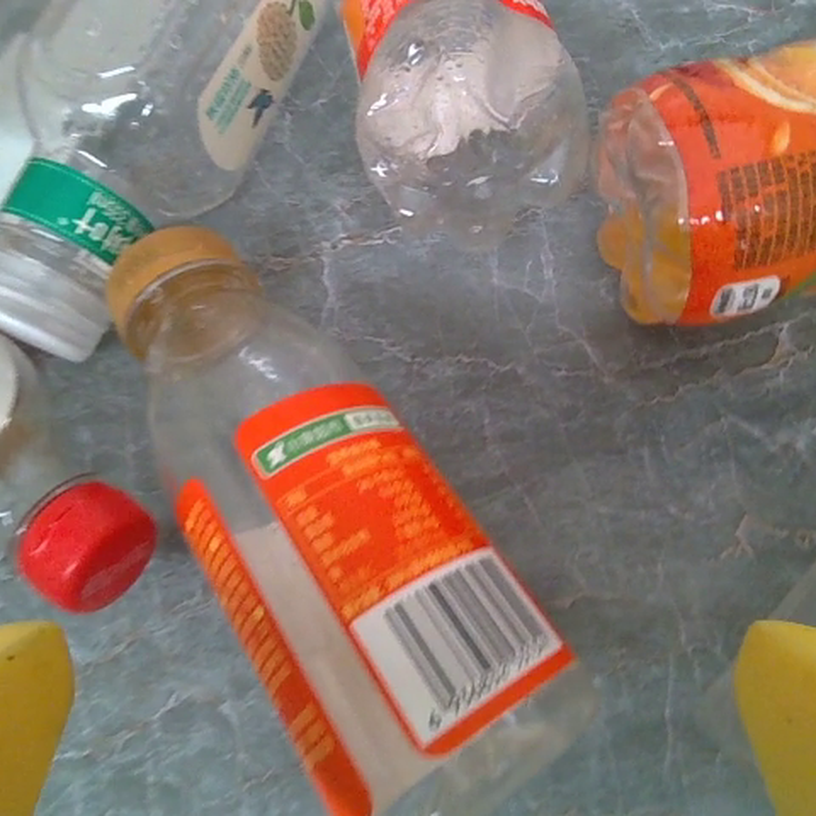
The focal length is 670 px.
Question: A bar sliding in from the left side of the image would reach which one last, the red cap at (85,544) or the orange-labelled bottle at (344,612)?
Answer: the orange-labelled bottle

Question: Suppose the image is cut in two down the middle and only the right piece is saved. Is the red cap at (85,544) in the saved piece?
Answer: no

